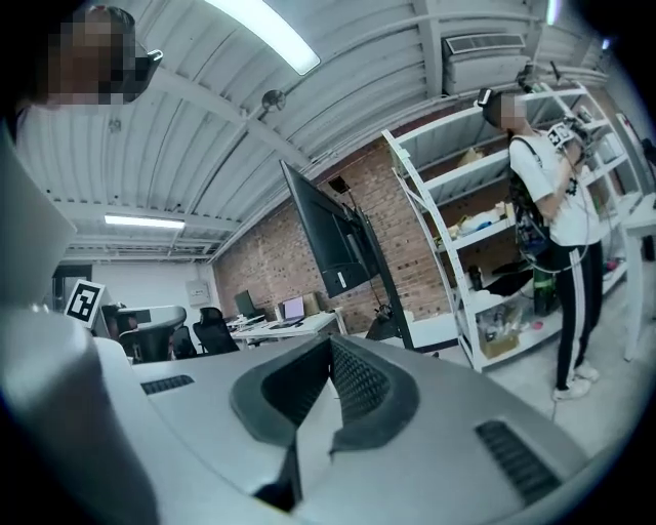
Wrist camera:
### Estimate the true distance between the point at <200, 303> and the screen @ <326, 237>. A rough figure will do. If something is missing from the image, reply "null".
14 feet

